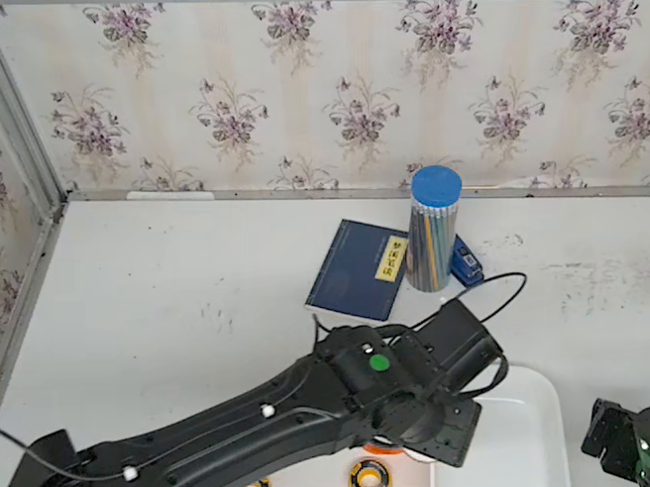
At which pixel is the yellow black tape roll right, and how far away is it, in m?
(370, 482), 0.904 m
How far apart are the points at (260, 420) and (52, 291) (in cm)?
76.4
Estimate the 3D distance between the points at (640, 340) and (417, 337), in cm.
59.9
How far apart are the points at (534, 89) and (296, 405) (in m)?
0.798
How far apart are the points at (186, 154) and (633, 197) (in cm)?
76.3
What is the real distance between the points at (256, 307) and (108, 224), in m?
0.310
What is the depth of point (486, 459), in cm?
91.7
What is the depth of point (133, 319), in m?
1.074
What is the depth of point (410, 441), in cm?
65.7
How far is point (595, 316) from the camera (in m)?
1.085
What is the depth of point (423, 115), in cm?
116.4
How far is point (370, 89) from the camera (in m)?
1.130
